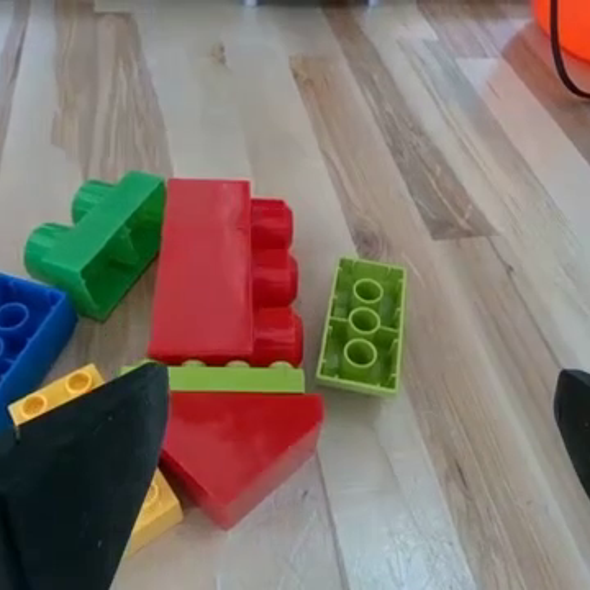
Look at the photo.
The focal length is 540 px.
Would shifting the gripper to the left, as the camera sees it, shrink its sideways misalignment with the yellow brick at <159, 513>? yes
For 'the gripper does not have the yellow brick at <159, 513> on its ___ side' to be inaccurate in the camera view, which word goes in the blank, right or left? left
